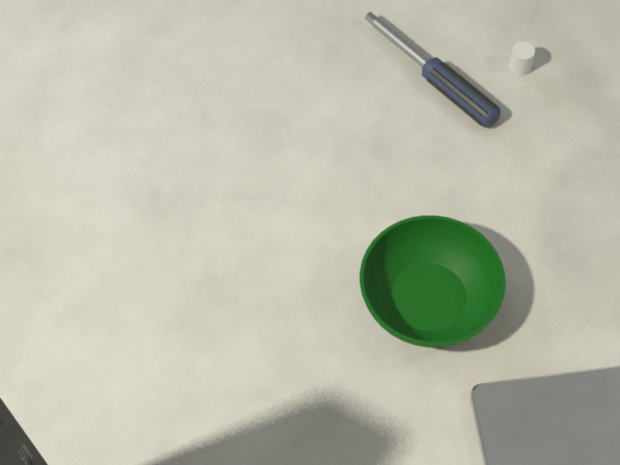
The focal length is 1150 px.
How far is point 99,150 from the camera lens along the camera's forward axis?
3.171ft

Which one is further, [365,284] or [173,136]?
[173,136]

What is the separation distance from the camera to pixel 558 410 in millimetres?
836

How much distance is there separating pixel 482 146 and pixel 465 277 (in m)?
0.129

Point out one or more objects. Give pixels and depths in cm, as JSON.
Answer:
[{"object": "bowl", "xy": [432, 280], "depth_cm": 89.7}]

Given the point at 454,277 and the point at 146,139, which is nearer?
the point at 454,277

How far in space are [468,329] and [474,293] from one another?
0.036m

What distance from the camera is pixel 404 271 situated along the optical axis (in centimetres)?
90.2

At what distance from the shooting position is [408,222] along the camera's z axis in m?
0.888

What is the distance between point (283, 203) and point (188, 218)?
0.256 feet

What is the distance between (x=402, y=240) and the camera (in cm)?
89.8

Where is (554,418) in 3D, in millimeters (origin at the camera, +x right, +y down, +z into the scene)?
(178, 135, 833)

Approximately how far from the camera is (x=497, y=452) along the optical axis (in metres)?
0.821

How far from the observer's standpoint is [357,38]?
40.14 inches

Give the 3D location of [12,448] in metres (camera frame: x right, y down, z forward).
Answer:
(-0.154, 0.112, 0.595)

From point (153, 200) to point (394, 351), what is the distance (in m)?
0.236

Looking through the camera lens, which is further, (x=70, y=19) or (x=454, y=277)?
(x=70, y=19)

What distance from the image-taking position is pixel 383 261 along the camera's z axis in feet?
2.930
